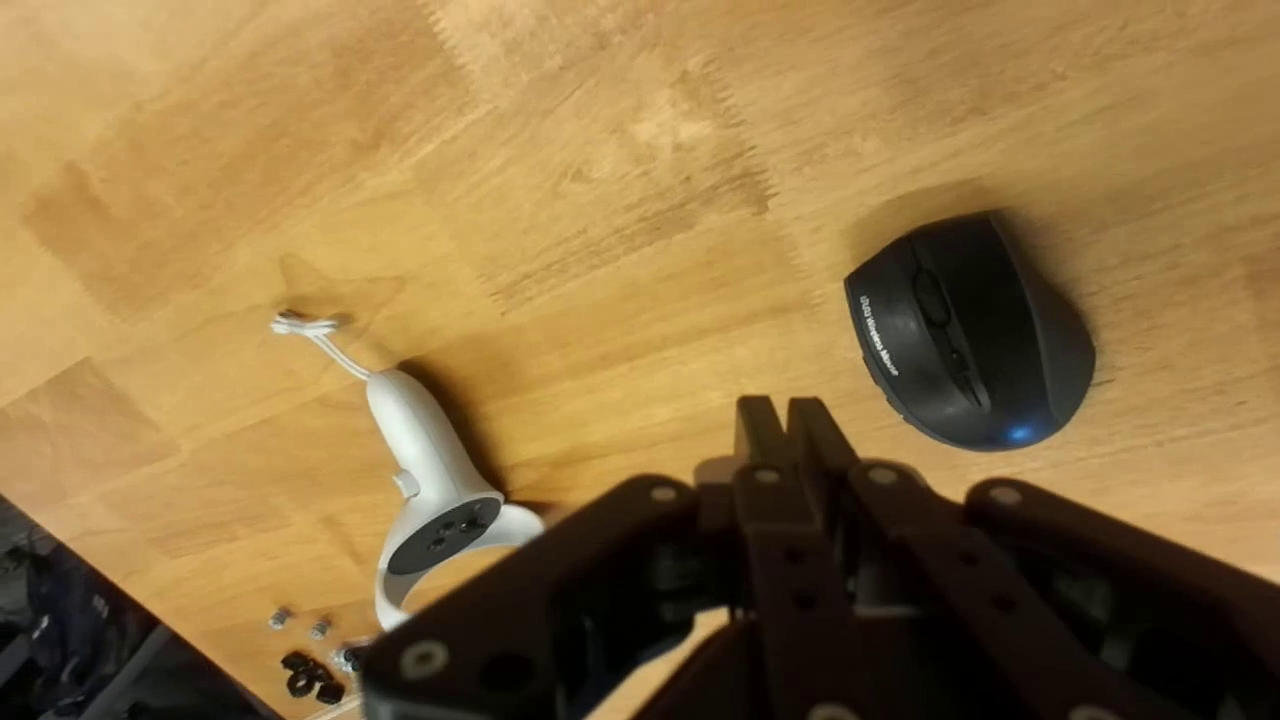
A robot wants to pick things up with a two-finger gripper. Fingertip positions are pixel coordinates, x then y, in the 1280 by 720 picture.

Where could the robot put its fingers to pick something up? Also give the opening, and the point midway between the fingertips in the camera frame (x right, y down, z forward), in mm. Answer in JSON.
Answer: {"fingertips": [[862, 380], [1075, 259]], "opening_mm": 86, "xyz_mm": [116, -14, 269]}

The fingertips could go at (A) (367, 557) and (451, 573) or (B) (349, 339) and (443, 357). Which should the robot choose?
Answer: A

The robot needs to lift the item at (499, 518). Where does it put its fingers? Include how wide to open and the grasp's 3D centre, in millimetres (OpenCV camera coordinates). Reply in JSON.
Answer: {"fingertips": [[358, 477], [448, 594]], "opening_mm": 89, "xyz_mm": [-121, 90, 375]}

